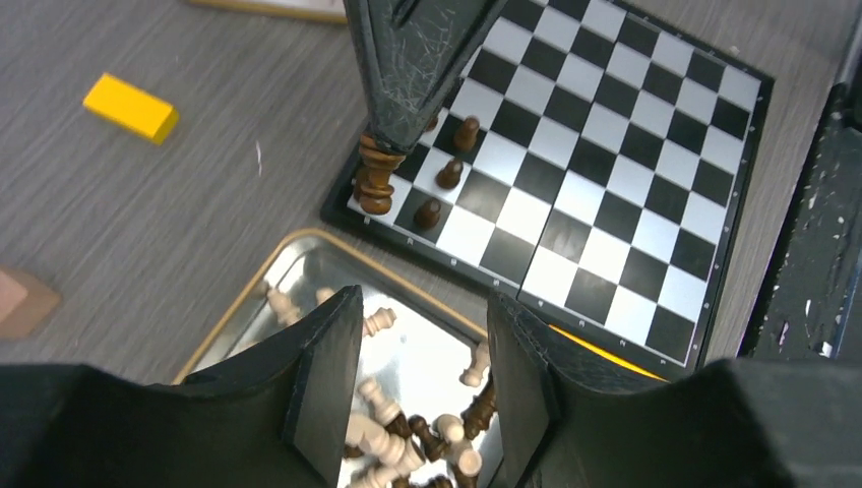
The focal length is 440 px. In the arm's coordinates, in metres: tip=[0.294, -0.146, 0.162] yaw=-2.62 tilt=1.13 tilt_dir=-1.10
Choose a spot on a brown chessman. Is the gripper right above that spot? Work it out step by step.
Brown chessman: pixel (468, 131)
Spot straight below the gripper: (399, 328)
Gap right in the image ≈ 0.043 m
Gap up in the image ≈ 0.132 m
Image right, in the arm's axes = (cos(yaw), sin(yaw)) = (cos(-2.62), sin(-2.62)) = (-0.867, -0.498)
Image up, in the arm's axes = (-sin(yaw), cos(yaw)) = (0.498, -0.867)
Move = gap right × image right + gap up × image up = 0.043 × (-0.867, -0.498) + 0.132 × (0.498, -0.867) = (0.028, -0.136) m
Target = tip + move = (0.294, -0.146) + (0.028, -0.136) = (0.322, -0.282) m
Length of the move = √(0.028² + (-0.136)²) = 0.139 m
Lined up (within 0.02 m)? 0.139 ≥ 0.02, so no
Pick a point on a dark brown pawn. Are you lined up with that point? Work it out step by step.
Dark brown pawn: pixel (435, 446)
Spot straight below the gripper: (399, 328)
Gap right in the image ≈ 0.022 m
Gap up in the image ≈ -0.070 m
Image right, in the arm's axes = (cos(yaw), sin(yaw)) = (cos(-2.62), sin(-2.62)) = (-0.867, -0.498)
Image up, in the arm's axes = (-sin(yaw), cos(yaw)) = (0.498, -0.867)
Move = gap right × image right + gap up × image up = 0.022 × (-0.867, -0.498) + (-0.070) × (0.498, -0.867) = (-0.054, 0.050) m
Target = tip + move = (0.294, -0.146) + (-0.054, 0.050) = (0.240, -0.096) m
Length of the move = √((-0.054)² + 0.050²) = 0.074 m
Lined up (within 0.02 m)? 0.074 ≥ 0.02, so no
